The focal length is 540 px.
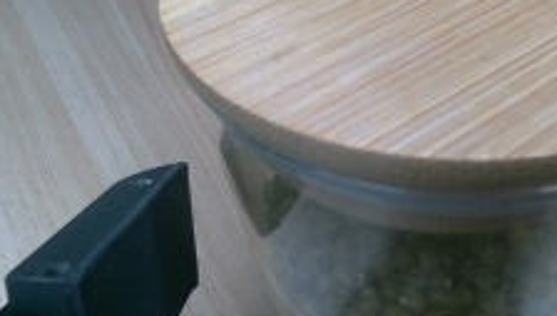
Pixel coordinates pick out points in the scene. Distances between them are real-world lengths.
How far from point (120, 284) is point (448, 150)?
4.7 cm

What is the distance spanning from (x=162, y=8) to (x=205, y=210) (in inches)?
4.10

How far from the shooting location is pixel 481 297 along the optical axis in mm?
73

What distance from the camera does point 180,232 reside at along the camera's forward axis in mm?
92

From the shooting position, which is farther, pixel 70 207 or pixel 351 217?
pixel 70 207

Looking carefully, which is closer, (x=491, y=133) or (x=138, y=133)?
(x=491, y=133)

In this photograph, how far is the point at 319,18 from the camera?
65 millimetres

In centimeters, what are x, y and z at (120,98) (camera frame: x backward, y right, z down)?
(-20.8, -5.6, -2.2)

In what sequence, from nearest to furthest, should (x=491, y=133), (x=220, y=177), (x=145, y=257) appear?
(x=491, y=133)
(x=145, y=257)
(x=220, y=177)

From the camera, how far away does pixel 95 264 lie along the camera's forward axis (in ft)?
0.225

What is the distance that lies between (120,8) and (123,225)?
0.196m

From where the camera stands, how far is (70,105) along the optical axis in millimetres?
210

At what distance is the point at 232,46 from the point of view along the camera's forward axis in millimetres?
64

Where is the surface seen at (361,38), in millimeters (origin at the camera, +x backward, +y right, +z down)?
(-61, 10, -14)

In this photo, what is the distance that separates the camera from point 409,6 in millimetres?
64

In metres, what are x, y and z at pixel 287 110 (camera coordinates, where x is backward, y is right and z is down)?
(-0.055, 0.001, -0.005)

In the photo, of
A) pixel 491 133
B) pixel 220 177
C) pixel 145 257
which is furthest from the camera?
pixel 220 177

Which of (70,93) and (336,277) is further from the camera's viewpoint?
(70,93)

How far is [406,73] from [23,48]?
0.219 m

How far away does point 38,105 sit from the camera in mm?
212

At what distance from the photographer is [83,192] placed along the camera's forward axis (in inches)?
7.10

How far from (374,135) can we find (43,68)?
0.205 metres

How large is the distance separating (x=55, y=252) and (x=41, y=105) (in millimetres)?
156
